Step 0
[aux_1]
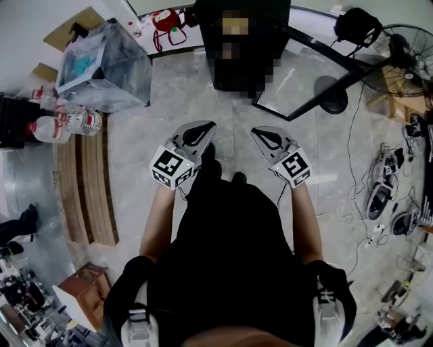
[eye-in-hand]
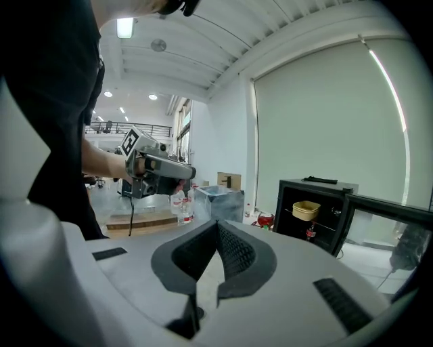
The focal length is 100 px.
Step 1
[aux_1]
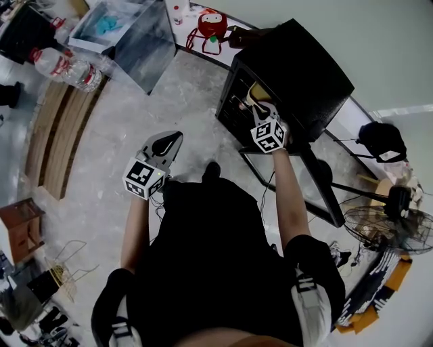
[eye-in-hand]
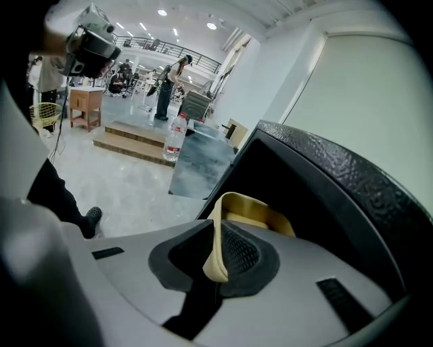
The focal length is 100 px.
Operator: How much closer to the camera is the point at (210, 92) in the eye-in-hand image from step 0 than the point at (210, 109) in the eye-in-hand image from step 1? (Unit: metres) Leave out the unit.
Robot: 0.54
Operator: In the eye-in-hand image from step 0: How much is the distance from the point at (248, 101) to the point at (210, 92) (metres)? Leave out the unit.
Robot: 1.07
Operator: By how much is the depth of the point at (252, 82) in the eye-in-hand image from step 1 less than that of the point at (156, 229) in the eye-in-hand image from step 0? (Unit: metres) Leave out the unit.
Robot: 0.27
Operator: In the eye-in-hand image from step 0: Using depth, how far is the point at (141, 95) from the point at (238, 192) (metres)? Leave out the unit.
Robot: 7.23
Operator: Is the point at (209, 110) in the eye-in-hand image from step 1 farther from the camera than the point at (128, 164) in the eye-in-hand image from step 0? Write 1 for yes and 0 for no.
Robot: 1
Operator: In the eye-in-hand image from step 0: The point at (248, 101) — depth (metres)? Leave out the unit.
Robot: 1.31
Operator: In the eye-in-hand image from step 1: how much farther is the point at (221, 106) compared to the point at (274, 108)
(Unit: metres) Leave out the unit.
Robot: 1.18
